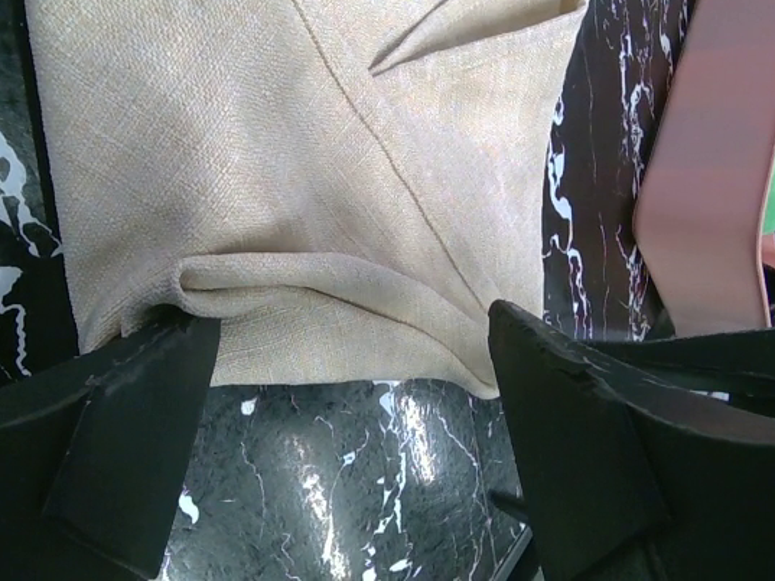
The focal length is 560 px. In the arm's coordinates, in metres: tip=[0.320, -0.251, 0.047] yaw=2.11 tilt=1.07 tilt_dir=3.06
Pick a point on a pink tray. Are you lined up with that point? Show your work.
Pink tray: pixel (741, 80)
Going straight down, the gripper lands at: (293, 301)
Gap right in the picture ~ 0.410 m
Gap up in the picture ~ 0.126 m
Picture right, in the arm's axes = (cos(yaw), sin(yaw)) = (cos(2.11), sin(2.11)) = (-0.513, 0.858)
Picture up, in the arm's axes = (-sin(yaw), cos(yaw)) = (-0.858, -0.513)
Move = gap right * picture right + gap up * picture up = 0.410 * (-0.513, 0.858) + 0.126 * (-0.858, -0.513) = (-0.318, 0.287) m
Goal = tip + move = (0.320, -0.251) + (-0.318, 0.287) = (0.002, 0.036) m
Distance to move = sqrt((-0.318)**2 + 0.287**2) = 0.428 m
Lined up (within 0.02 m)? 0.428 >= 0.02, so no
